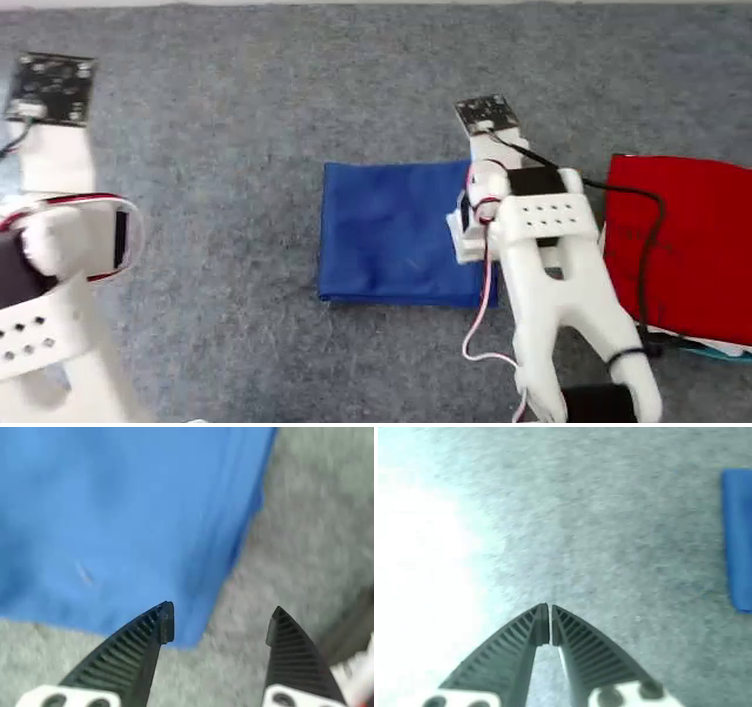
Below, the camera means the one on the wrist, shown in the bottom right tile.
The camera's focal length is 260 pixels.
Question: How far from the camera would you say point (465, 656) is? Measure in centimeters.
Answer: Roughly 31.4 cm from the viewpoint.

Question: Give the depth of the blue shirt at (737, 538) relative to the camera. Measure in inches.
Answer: The depth is 10.5 in.

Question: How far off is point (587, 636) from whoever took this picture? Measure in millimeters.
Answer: I'd say 107 mm.

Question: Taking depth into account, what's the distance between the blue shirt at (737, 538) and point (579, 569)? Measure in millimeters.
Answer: Estimated: 163 mm.

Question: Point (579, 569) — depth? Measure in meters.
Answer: Estimated at 0.301 m.

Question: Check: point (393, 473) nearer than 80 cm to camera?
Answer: Yes

